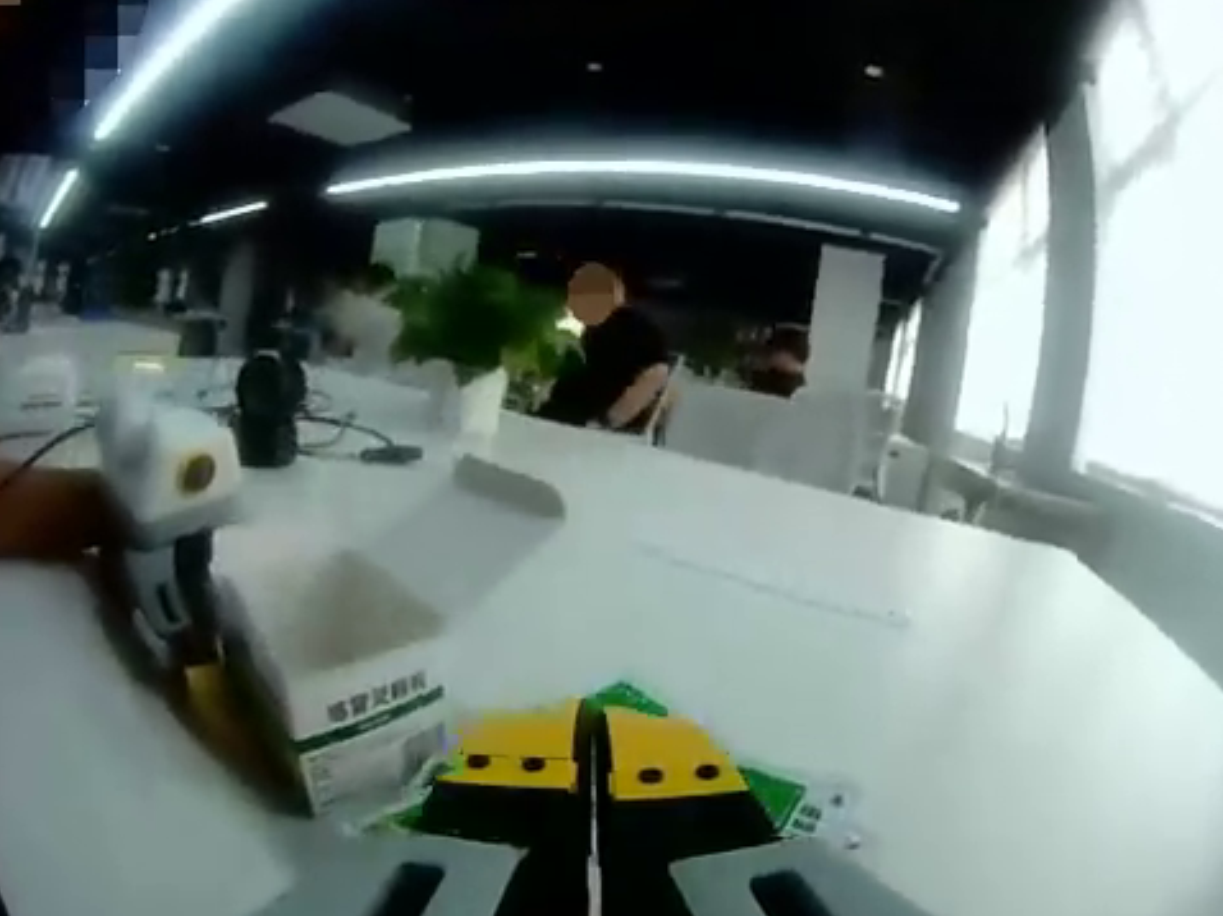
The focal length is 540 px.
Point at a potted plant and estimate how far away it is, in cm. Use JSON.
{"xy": [474, 323], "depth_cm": 86.8}
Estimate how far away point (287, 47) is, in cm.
220.2
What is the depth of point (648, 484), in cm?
83.3
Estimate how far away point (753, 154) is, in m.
3.31
